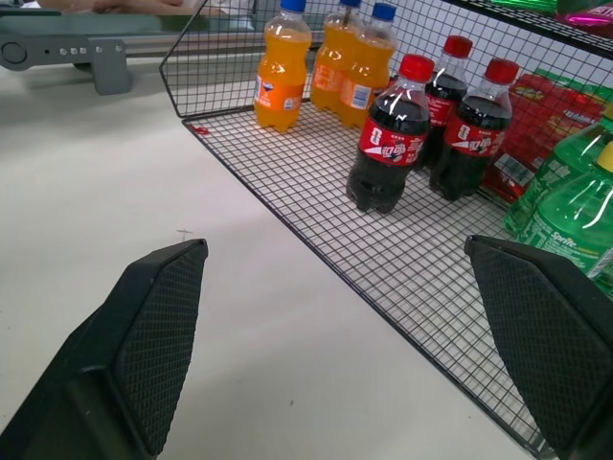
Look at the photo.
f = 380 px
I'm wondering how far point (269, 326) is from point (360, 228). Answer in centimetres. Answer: Close to 15.8 centimetres.
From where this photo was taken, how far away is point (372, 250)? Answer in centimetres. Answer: Maybe 37.0 centimetres.
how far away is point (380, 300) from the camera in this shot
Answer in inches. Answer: 12.7 inches or so.
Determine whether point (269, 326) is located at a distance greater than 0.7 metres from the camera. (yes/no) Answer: No
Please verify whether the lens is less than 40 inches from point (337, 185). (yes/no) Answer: Yes
